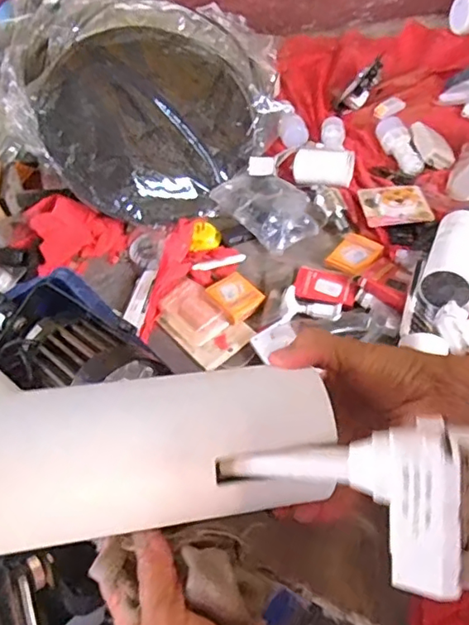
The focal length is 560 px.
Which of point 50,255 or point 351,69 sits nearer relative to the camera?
point 50,255

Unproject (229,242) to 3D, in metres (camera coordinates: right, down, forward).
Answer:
(-0.010, -0.135, 1.084)

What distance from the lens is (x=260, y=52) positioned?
4.186ft

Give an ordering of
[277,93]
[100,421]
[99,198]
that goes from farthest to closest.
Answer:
[277,93] > [99,198] > [100,421]

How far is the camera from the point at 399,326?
2.932ft

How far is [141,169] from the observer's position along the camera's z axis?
108.0cm

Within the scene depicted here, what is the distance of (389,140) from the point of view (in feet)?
3.792

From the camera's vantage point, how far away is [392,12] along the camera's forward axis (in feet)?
4.709

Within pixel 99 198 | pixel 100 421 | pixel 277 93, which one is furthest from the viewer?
pixel 277 93

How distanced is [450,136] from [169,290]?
0.767 meters

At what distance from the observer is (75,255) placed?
3.564 feet

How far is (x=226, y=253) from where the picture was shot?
105.3 centimetres

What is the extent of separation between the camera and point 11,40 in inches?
46.31

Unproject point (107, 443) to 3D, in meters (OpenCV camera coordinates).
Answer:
(-0.060, 0.061, 0.264)

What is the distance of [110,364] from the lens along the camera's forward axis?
54.5cm

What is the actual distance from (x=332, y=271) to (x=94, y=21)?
0.723 meters

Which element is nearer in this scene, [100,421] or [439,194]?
[100,421]

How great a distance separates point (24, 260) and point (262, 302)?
18.08 inches

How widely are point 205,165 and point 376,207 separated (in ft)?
1.147

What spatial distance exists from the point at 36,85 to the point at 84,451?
106.2cm

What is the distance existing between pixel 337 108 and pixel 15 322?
941 millimetres

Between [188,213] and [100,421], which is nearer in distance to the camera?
[100,421]

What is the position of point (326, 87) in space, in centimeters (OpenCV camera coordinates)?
(21.9, -53.7, 132.8)
